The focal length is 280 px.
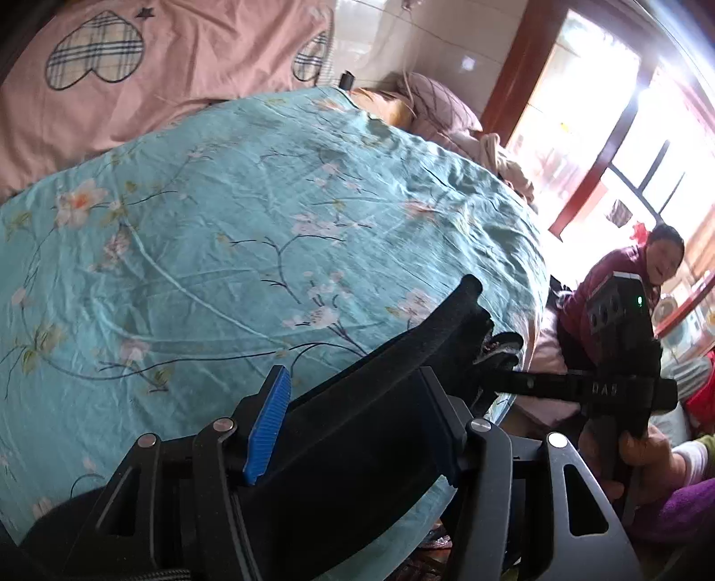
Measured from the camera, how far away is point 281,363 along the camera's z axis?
0.219m

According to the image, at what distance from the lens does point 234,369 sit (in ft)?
0.682

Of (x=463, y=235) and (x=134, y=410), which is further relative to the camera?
(x=463, y=235)

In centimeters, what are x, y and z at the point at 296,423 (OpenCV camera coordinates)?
(-3.5, 7.8, 16.0)

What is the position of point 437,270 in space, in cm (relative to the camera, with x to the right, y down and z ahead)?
(10.0, -3.4, 31.3)

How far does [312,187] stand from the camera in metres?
0.356

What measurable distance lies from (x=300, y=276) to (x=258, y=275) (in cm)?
4.2

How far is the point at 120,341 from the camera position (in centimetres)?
19.5

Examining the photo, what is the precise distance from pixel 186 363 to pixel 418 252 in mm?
276

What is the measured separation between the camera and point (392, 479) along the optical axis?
17.0 centimetres

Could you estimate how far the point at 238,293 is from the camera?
0.247 meters

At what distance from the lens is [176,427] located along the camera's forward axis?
174 millimetres

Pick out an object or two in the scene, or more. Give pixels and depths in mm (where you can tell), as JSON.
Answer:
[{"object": "dark red jacket", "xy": [600, 277]}, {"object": "teal floral cover", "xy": [250, 215], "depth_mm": 304}]

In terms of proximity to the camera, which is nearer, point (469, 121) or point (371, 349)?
point (371, 349)

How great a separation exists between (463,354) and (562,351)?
0.995 m

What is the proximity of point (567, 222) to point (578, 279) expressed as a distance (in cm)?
45.4

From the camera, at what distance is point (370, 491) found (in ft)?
0.537

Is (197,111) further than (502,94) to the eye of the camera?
No
